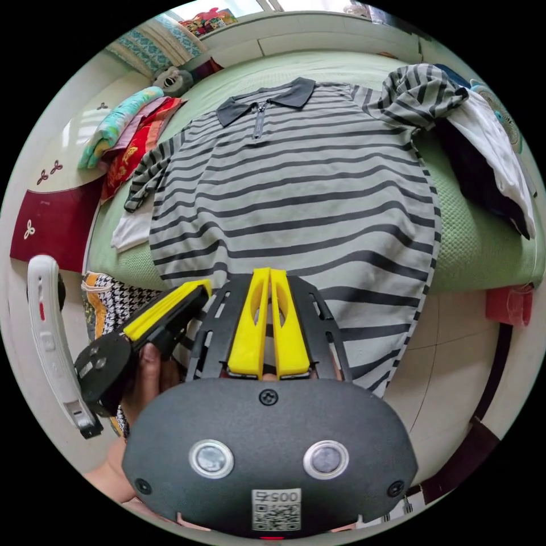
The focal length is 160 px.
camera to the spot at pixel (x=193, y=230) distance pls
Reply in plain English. The spot at pixel (x=193, y=230) sits 9.0 inches from the camera.
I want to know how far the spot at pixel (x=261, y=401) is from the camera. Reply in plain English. The distance between the camera and the spot at pixel (x=261, y=401) comes out to 1.7 inches.
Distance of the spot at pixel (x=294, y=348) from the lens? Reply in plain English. The distance between the lens and the spot at pixel (x=294, y=348) is 2.6 inches.
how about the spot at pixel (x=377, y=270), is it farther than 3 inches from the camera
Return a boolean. True
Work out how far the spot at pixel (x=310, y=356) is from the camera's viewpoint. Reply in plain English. In this image, the depth of the spot at pixel (x=310, y=356) is roughly 2.5 inches.
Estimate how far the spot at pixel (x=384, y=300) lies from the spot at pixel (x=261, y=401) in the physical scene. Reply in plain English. A string stretched from the spot at pixel (x=261, y=401) to the spot at pixel (x=384, y=300) would measure 5.7 inches.
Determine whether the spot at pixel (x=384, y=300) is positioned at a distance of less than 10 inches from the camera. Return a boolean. True
